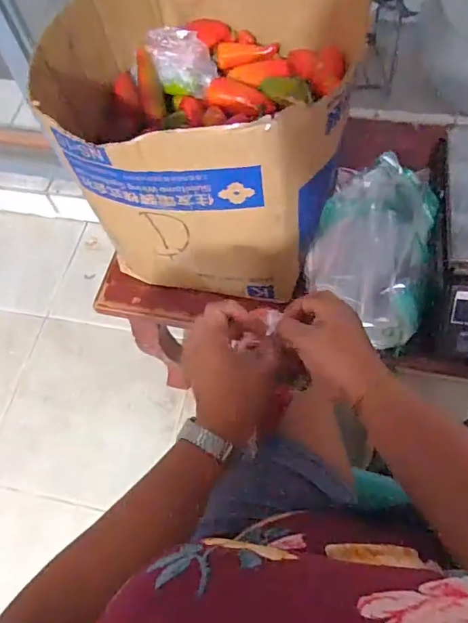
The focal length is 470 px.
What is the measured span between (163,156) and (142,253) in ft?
0.638

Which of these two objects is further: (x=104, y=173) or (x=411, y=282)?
(x=411, y=282)

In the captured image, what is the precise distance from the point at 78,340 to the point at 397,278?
29.28 inches

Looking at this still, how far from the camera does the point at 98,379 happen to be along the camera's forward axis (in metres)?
1.072

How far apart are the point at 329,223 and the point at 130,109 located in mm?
325

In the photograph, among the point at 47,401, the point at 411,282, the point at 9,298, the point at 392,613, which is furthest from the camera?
the point at 9,298

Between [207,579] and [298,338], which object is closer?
[207,579]

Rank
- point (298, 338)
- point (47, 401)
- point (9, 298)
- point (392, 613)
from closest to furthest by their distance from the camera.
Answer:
point (392, 613) → point (298, 338) → point (47, 401) → point (9, 298)

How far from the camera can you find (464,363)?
0.584 metres

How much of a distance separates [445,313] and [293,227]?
0.221 metres

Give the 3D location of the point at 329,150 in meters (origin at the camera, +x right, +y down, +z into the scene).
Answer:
(0.106, -0.178, 0.523)

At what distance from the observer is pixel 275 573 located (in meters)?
0.238

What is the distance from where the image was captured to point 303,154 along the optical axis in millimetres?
487

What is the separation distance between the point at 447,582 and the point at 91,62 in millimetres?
686

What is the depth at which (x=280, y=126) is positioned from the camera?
43.0cm

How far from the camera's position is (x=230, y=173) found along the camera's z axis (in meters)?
0.471

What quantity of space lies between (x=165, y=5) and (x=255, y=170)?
15.59 inches

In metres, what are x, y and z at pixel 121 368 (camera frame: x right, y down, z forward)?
(-0.261, 0.133, 1.095)

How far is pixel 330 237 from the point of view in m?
0.702

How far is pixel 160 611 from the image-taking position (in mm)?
221

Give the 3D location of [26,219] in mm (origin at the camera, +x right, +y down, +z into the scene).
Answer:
(-587, -259, 1336)

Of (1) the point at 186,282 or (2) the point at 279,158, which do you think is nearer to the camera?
(2) the point at 279,158

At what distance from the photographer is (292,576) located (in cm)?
23.8
